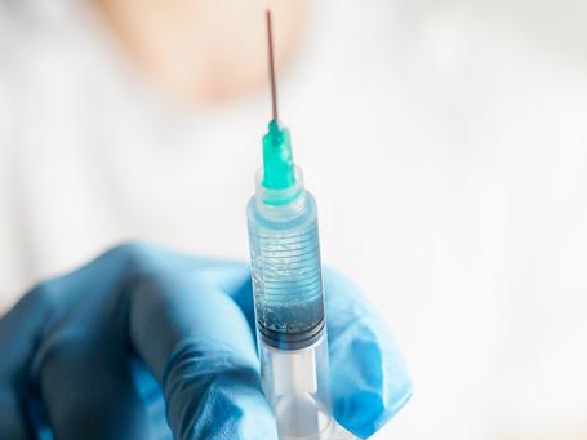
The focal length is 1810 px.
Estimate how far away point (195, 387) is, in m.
0.463
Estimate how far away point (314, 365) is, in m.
0.465
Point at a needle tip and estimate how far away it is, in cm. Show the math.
Pixel: (271, 63)
Edges: (267, 9), (275, 119)
Apparent span = √((275 − 267)² + (119 − 9)²) = 110 px
True span ≈ 2.5 cm
Depth = focal length × true span / apparent span = 1810 × 2.5 / 110 = 41.1 cm
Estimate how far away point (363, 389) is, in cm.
46.9
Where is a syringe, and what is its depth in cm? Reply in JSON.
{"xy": [294, 343], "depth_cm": 45.4}
